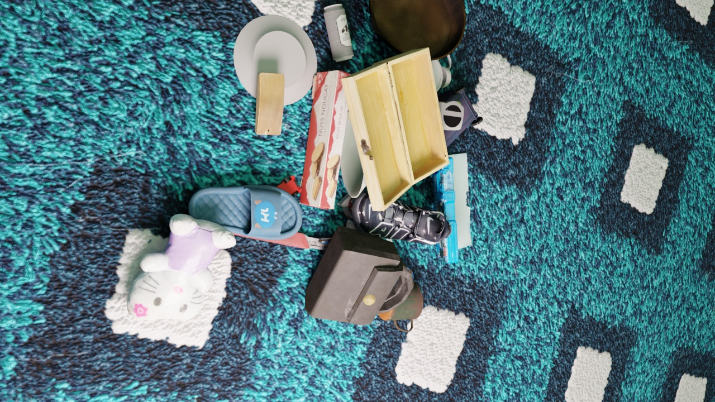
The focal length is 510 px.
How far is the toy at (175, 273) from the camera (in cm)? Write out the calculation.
Edges: (204, 220), (150, 319)
Physical size parallel to the image plane ≈ 19.9 cm
Apparent size = √((204 − 150)² + (319 − 220)²) = 113 px
Depth = focal length × physical size ÷ apparent size = 510 × 19.9 ÷ 113 = 89.8 cm
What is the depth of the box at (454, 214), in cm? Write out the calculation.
Edges: (450, 155), (455, 262)
Physical size parallel to the image plane ≈ 25.9 cm
Apparent size = √((455 − 450)² + (262 − 155)²) = 107 px
Depth = focal length × physical size ÷ apparent size = 510 × 25.9 ÷ 107 = 123.4 cm
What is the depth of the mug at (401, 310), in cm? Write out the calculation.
Edges: (381, 319), (419, 287)
Physical size parallel to the image plane ≈ 11.2 cm
Apparent size = √((419 − 381)² + (319 − 287)²) = 50 px
Depth = focal length × physical size ÷ apparent size = 510 × 11.2 ÷ 50 = 114.2 cm
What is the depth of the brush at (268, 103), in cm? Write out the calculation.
Edges: (271, 73), (268, 135)
Physical size parallel to the image plane ≈ 11.9 cm
Apparent size = √((271 − 268)² + (135 − 73)²) = 62 px
Depth = focal length × physical size ÷ apparent size = 510 × 11.9 ÷ 62 = 97.9 cm
